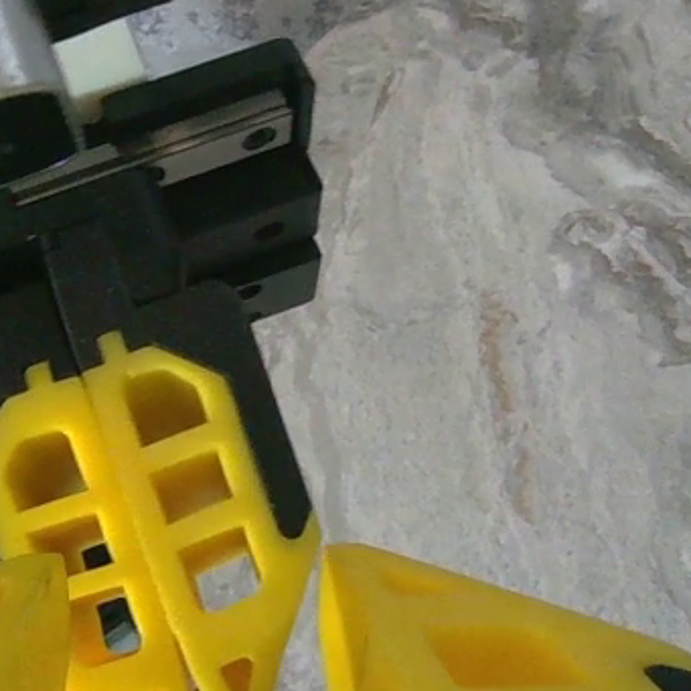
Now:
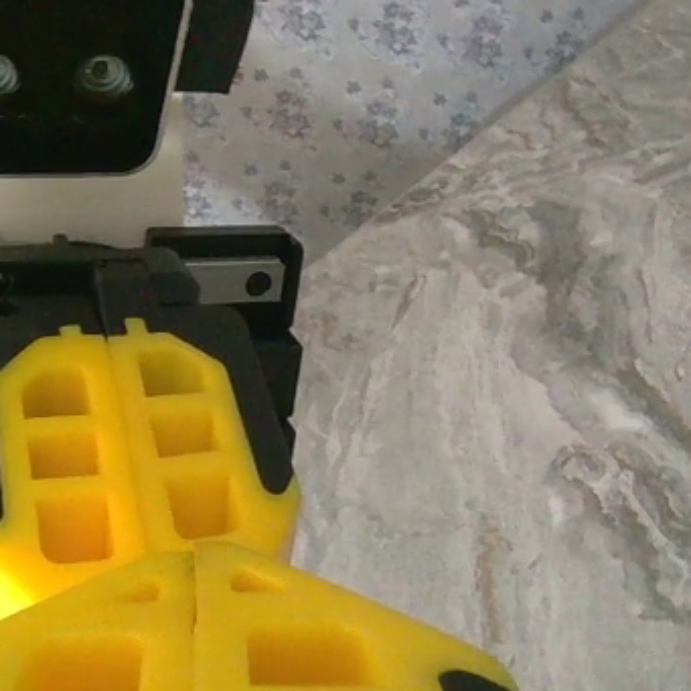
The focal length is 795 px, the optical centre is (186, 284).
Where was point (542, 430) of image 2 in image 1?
[542, 201]
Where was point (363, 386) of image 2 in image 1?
[344, 186]
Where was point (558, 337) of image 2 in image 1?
[553, 107]
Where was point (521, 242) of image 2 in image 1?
[507, 19]
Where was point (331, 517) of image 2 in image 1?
[320, 319]
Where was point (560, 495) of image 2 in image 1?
[566, 261]
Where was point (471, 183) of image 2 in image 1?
out of view
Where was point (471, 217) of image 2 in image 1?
[449, 3]
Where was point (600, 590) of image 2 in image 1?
[616, 346]
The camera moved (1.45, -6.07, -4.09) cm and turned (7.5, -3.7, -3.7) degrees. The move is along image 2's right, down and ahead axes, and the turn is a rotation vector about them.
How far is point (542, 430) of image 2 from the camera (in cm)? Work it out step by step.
Match in image 1: (542, 201)
Lens distortion: small
Corrected for the turn = (542, 201) rotated by (-7.5, 3.7, 3.7) degrees = (606, 330)
Parallax in y = 330 - 430 = -100 px
Pixels from centre = 330 - 284 = 46 px
Depth = (focal length * move down - pixels from centre * move ahead) / parallax = (795 * (-6.07) - 46 * (-4.09)) / (-100) = (-4825.65 - (-188.14)) / (-100) = -4637.51 / (-100) = 46.4 cm
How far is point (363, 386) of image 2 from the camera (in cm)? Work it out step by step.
Match in image 1: (344, 186)
Lens distortion: small
Corrected for the turn = (344, 186) rotated by (-7.5, 3.7, 3.7) degrees = (400, 302)
Parallax in y = 302 - 386 = -84 px
Pixels from centre = 302 - 284 = 18 px
Depth = (focal length * move down - pixels from centre * move ahead) / parallax = (795 * (-6.07) - 18 * (-4.09)) / (-84) = (-4825.65 - (-73.62)) / (-84) = -4752.03 / (-84) = 56.6 cm
